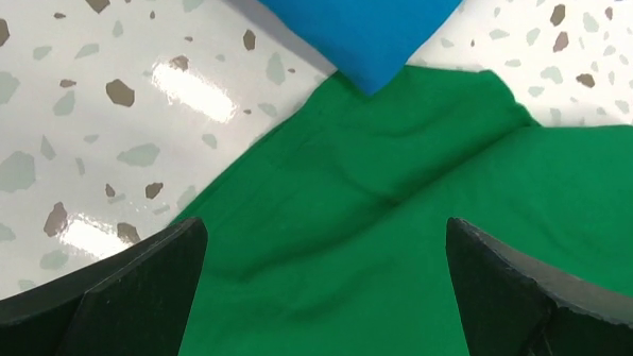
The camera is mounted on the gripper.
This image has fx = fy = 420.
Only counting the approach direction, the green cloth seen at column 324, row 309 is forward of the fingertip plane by 0.03 m.
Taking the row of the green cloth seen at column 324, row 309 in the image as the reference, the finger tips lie above it.
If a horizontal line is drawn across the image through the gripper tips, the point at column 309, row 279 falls below it.
